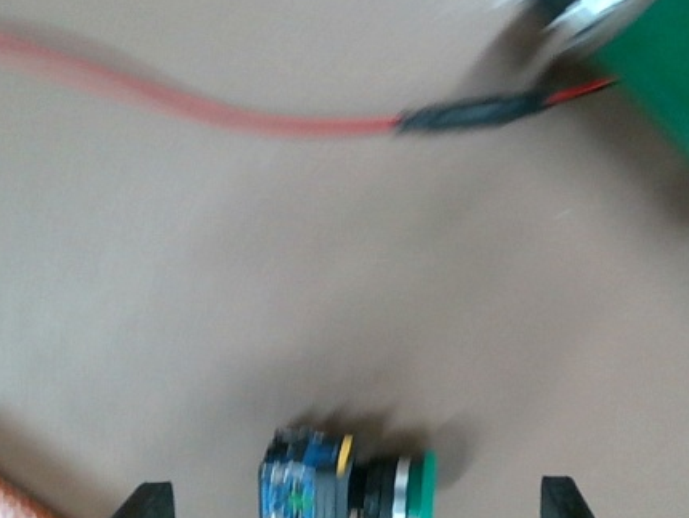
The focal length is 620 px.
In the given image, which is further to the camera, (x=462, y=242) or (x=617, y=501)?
(x=617, y=501)

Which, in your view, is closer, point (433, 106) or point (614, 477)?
point (433, 106)

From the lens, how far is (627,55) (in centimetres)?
17.1

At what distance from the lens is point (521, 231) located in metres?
0.26

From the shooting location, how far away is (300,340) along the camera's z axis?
281 millimetres

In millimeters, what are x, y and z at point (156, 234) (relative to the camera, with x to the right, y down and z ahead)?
(-79, -10, 272)

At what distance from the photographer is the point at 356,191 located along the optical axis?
25.8 centimetres

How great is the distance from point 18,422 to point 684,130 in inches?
12.22

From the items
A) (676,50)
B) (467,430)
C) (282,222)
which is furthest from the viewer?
(467,430)

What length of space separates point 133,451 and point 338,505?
0.11m

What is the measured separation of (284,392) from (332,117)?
127mm

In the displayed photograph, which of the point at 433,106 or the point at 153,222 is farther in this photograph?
the point at 153,222

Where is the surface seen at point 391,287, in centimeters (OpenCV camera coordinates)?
(2.1, 1.3, 27.0)

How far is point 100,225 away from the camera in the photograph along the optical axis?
273mm

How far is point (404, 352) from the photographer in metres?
0.28

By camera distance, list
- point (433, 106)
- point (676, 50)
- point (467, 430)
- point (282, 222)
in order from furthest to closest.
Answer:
1. point (467, 430)
2. point (282, 222)
3. point (433, 106)
4. point (676, 50)

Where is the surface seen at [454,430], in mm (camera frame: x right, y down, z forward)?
(52, 81, 289)

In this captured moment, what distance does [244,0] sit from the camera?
0.24m

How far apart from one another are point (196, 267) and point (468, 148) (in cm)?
12.6

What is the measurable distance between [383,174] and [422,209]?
0.071 ft

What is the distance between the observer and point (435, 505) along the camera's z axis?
30.3 cm

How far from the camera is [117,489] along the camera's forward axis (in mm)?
316
